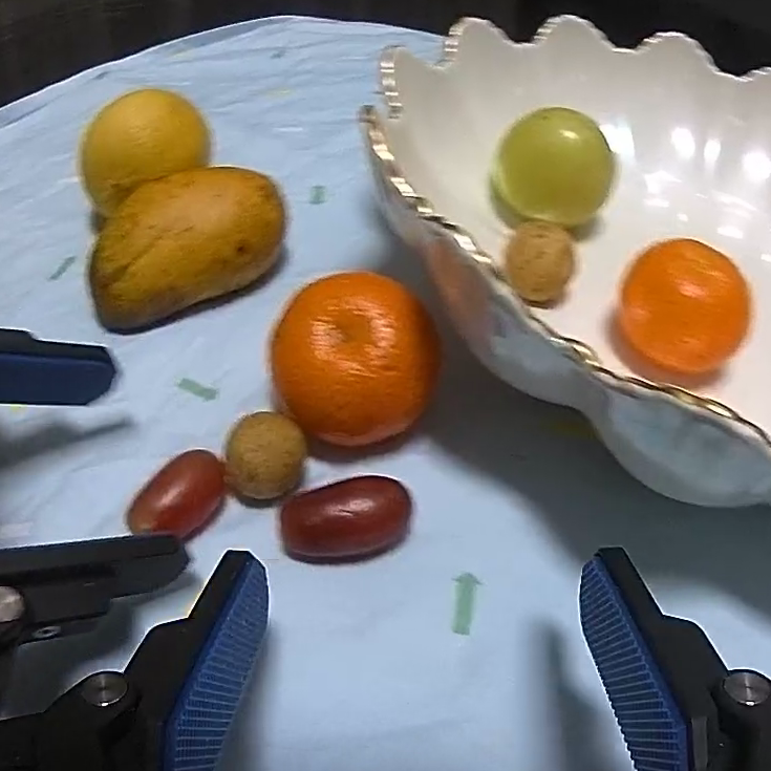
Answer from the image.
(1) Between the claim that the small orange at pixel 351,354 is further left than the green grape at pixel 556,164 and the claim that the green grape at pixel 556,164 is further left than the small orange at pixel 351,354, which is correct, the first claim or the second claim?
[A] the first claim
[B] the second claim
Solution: [A] the first claim
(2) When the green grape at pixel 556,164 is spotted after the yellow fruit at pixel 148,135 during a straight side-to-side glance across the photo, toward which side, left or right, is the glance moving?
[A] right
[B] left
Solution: [A] right
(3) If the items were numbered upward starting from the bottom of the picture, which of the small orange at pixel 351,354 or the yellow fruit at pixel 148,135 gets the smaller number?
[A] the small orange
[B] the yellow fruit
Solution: [A] the small orange
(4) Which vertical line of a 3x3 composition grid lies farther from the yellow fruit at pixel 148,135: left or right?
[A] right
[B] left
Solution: [A] right
